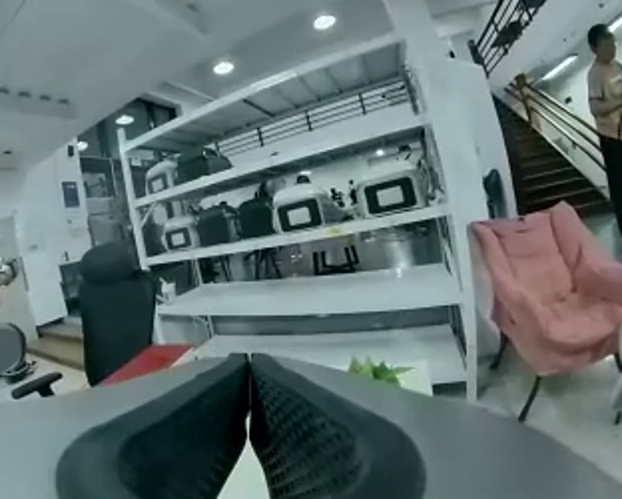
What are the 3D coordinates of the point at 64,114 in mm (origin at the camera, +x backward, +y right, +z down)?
(-2440, -2739, -1481)

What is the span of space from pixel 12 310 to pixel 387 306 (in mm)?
4412

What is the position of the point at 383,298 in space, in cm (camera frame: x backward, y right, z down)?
(-163.7, 39.0, 26.3)

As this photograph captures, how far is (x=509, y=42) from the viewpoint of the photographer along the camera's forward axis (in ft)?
16.299

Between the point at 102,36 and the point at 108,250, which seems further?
the point at 102,36

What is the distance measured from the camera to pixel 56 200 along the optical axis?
12.258 feet

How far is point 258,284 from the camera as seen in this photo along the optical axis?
232.6 cm

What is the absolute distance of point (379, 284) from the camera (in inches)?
73.29

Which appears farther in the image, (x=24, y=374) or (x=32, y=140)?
(x=32, y=140)

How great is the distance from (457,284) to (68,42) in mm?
3292

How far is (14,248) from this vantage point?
114.23 inches

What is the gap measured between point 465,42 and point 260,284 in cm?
836.6

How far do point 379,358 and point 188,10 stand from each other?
9.409 feet

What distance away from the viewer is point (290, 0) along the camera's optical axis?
1851mm

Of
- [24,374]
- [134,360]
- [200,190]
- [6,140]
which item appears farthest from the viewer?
[6,140]

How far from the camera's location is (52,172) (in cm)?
371.4

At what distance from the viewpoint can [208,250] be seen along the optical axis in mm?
1770

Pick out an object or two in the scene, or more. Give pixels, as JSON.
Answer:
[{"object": "potted plant", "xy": [383, 376]}]
